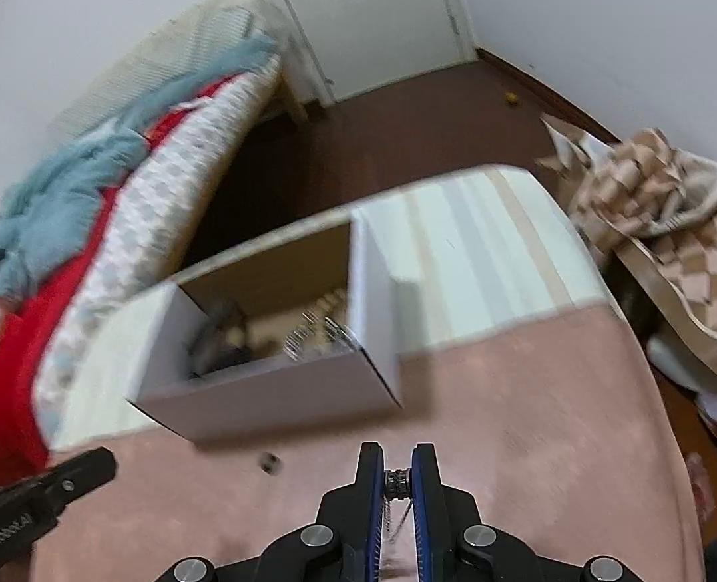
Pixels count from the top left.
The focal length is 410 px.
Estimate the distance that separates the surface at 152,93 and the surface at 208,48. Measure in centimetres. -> 38.3 centimetres.
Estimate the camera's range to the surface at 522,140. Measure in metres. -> 1.274 metres.
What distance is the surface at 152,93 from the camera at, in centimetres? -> 187.2 centimetres.
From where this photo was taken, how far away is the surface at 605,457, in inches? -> 7.0 inches.
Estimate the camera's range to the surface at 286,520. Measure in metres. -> 0.224 metres.
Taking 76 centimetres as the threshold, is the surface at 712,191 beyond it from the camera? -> No.
